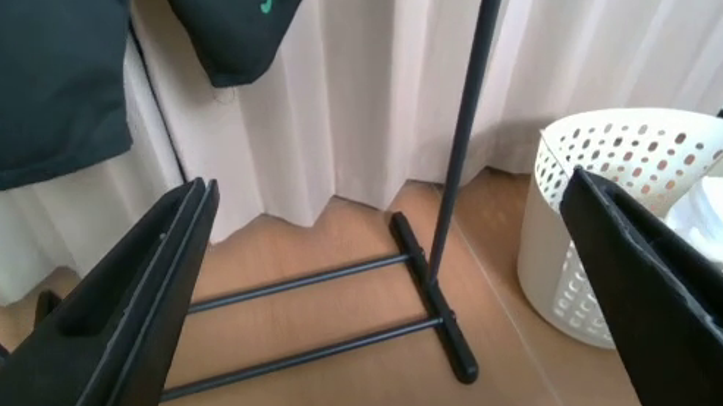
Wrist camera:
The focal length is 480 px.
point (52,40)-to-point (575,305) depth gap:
20 in
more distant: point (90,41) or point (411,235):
Point (411,235)
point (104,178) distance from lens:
34 in
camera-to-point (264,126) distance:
36 in
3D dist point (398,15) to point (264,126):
12 in
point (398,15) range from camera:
32 in
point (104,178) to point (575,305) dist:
35 in
